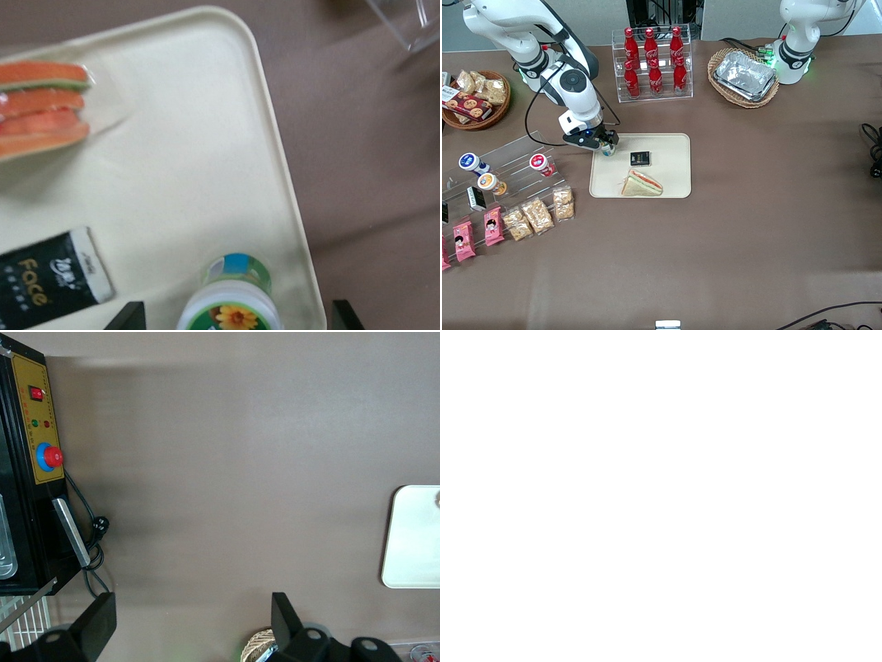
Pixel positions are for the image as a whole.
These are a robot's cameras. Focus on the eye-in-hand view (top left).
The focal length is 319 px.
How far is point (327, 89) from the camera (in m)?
0.232
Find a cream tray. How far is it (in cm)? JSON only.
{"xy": [183, 160], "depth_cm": 23.2}
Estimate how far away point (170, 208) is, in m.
0.235
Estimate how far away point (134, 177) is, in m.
0.232
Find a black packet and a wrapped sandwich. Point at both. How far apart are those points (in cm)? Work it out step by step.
Black packet: at (44, 280), depth ≈ 20.8 cm
Wrapped sandwich: at (40, 108), depth ≈ 19.0 cm
Gap in the image plane ≈ 11.0 cm
Depth gap = 20.8 − 19.0 = 1.8 cm
Straight-line distance = √(gap in the image plane² + depth gap²) = √(11.0² + 1.8²) = 11.1 cm
